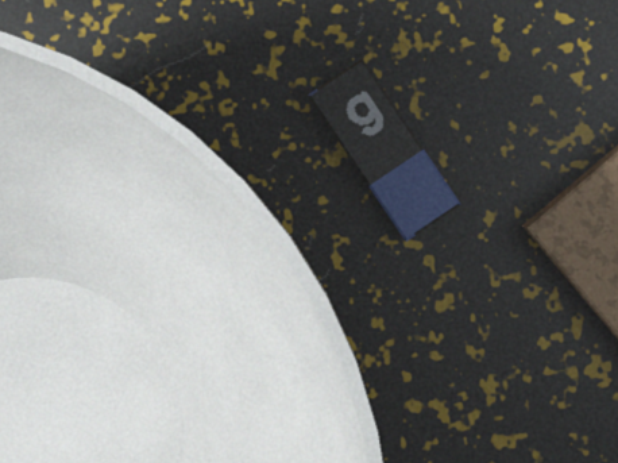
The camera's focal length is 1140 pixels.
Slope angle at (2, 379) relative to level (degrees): 0 degrees
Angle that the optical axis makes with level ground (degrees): 84 degrees
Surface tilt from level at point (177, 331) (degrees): 45 degrees
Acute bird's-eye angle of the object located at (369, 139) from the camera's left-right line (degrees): 56 degrees
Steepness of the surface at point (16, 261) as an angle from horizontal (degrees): 45 degrees
